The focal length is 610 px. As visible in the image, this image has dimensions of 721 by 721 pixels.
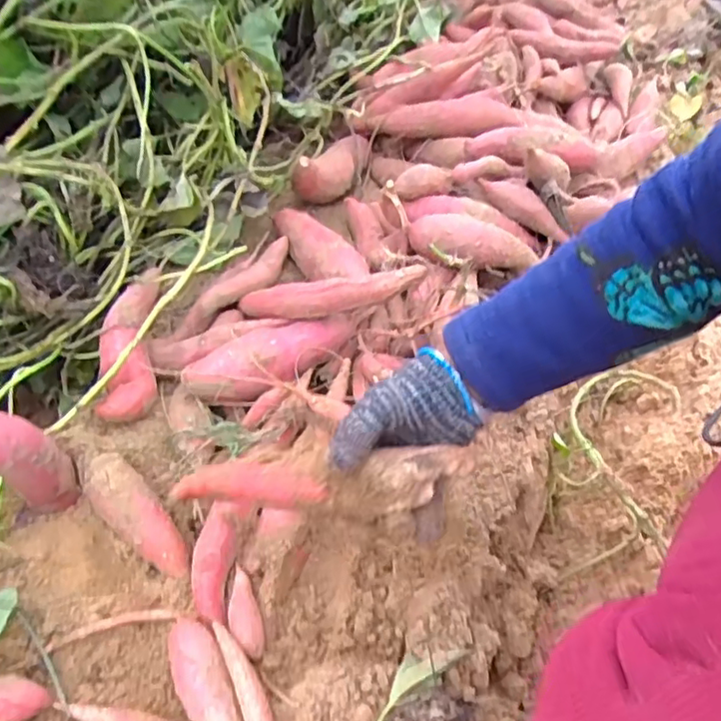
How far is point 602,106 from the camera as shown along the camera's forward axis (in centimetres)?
110.6

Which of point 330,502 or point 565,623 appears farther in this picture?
point 565,623

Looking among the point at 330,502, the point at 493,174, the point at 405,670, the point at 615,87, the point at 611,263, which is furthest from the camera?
the point at 615,87

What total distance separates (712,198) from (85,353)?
617mm

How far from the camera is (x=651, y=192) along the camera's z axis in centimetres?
37.1

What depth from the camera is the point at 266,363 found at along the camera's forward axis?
61.9 centimetres

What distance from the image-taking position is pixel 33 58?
65.4cm

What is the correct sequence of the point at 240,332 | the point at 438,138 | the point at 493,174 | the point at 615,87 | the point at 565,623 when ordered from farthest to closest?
the point at 615,87 → the point at 438,138 → the point at 493,174 → the point at 240,332 → the point at 565,623

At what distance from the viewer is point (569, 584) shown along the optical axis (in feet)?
1.99

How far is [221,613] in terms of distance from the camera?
525mm

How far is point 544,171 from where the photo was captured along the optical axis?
78.0cm

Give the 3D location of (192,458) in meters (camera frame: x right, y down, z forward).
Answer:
(-0.161, 0.094, 0.583)

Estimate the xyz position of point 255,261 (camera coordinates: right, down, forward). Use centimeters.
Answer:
(-13.2, -12.5, 76.6)

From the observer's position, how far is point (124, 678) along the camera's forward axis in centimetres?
51.4

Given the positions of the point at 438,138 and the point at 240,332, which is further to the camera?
the point at 438,138

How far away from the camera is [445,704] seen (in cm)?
46.0

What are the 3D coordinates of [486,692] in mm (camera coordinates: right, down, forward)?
(101, 266, 488)

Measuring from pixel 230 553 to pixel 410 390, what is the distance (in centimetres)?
24.9

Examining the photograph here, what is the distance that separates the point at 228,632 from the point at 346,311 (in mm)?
322

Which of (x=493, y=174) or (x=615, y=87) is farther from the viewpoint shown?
(x=615, y=87)

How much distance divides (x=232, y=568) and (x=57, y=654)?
0.511 ft

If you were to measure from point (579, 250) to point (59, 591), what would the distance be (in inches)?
20.31

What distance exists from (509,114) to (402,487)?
76.2 centimetres
